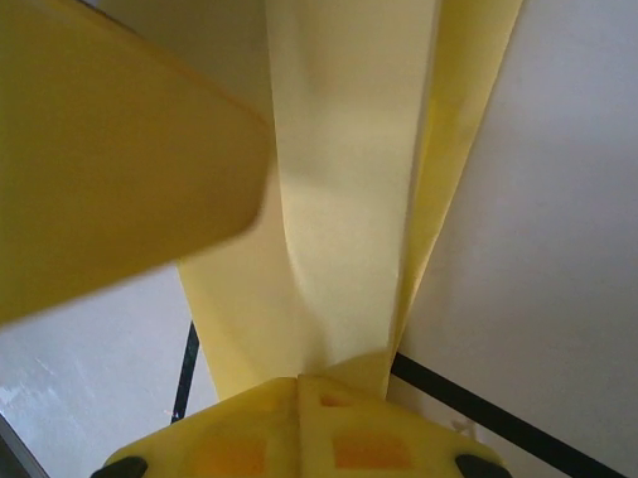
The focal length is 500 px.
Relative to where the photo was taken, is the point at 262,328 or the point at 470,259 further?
the point at 262,328

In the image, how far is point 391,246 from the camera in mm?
85

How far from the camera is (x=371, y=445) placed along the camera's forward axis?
0.07 meters

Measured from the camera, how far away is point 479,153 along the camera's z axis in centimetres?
7.5

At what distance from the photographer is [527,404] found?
7.5cm

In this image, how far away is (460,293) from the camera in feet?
0.26

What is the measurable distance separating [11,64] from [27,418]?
0.17 metres

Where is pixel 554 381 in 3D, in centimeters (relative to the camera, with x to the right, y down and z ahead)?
(3.3, 2.0, 7.2)

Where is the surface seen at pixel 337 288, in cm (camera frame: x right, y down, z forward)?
(0.3, 0.9, 9.2)

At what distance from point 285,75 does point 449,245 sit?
0.04 m

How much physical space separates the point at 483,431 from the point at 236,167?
0.06m

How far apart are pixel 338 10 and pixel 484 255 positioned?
1.88 inches

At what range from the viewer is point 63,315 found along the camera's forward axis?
0.489 ft

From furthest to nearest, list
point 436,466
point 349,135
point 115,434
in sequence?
point 115,434 → point 349,135 → point 436,466

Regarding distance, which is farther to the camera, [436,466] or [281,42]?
[281,42]

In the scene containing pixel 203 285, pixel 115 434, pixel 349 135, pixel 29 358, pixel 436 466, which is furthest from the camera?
pixel 29 358

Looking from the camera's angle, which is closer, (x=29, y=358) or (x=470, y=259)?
(x=470, y=259)

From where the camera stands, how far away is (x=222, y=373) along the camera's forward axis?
10.9cm

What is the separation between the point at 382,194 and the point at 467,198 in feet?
0.05

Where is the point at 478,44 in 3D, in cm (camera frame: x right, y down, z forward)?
(2.3, -2.8, 7.3)

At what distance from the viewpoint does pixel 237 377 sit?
0.11 m

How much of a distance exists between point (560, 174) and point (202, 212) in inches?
1.92

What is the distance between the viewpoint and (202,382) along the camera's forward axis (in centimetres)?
11.5
